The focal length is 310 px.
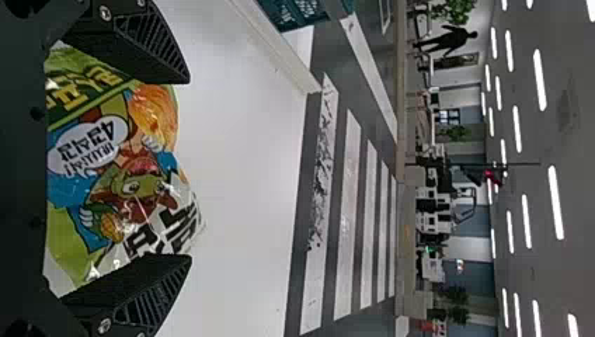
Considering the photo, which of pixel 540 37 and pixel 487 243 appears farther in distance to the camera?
pixel 487 243

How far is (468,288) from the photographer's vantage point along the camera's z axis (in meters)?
12.107

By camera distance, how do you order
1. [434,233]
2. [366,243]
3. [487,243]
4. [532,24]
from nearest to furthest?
1. [366,243]
2. [532,24]
3. [434,233]
4. [487,243]

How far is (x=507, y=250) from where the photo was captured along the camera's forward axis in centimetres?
954.1

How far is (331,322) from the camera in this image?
2844mm

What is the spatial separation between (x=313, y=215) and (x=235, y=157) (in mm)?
2127

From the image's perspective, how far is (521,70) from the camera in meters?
7.168

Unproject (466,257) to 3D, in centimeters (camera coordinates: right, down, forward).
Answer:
(678.1, 373.8, 1250.2)

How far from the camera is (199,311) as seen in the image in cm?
39.7

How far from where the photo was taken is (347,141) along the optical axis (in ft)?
11.258

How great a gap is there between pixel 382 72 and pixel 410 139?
2.598 meters

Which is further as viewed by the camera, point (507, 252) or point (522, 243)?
point (507, 252)

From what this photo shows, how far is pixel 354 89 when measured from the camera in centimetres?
376.6

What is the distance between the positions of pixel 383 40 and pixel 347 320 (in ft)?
15.459

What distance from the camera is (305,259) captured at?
237.8cm

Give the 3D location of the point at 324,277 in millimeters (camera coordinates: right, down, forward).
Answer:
(201, 984, 2717)

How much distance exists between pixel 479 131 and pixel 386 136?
9528 millimetres
